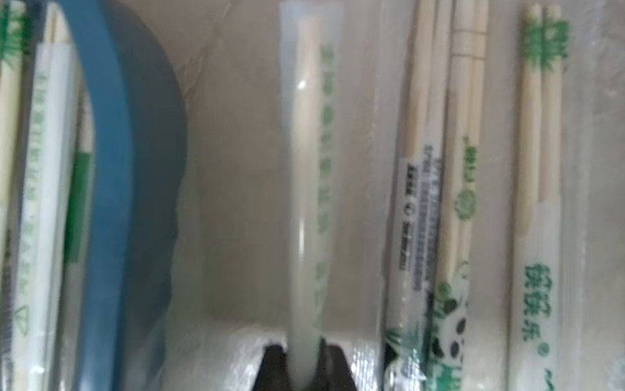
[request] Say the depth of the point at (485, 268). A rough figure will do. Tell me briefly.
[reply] Around 13 cm.
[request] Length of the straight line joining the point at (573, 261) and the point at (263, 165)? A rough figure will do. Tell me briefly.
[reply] Close to 9 cm.
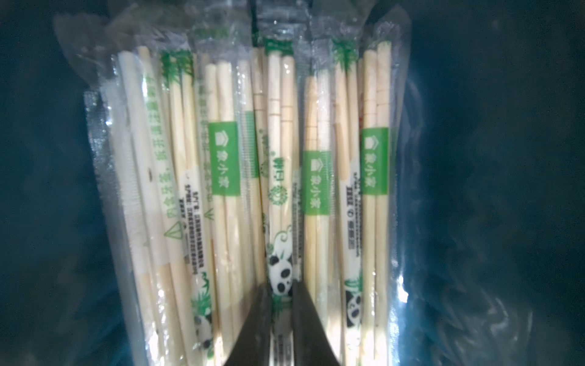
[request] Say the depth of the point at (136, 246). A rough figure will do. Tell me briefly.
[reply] Around 8 cm.
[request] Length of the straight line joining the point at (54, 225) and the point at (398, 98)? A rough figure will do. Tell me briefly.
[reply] Close to 13 cm.
